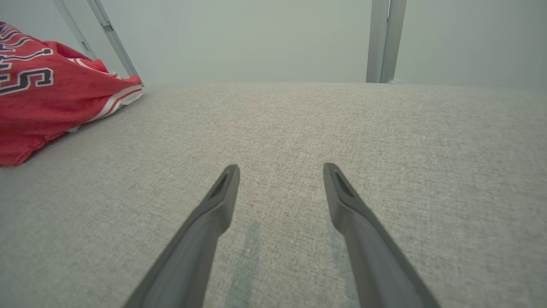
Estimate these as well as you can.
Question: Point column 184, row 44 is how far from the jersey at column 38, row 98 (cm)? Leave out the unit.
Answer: 59.2

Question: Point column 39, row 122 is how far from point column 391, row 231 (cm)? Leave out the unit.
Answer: 41.4

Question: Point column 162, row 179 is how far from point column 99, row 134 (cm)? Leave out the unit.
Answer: 18.9

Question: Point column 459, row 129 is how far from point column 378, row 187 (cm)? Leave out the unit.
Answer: 9.7

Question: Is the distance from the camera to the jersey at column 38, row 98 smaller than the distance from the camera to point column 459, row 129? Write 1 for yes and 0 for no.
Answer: 0

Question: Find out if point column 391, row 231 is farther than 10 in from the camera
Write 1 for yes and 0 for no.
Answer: 0

